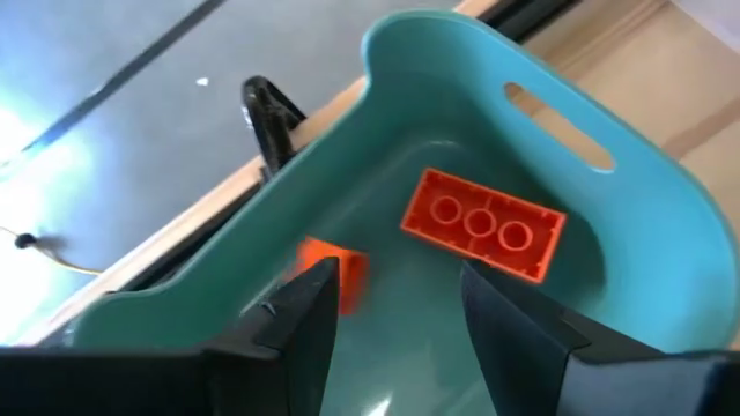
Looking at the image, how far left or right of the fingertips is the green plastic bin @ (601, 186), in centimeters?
right by 7.7 cm
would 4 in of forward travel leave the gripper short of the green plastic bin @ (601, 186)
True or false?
false
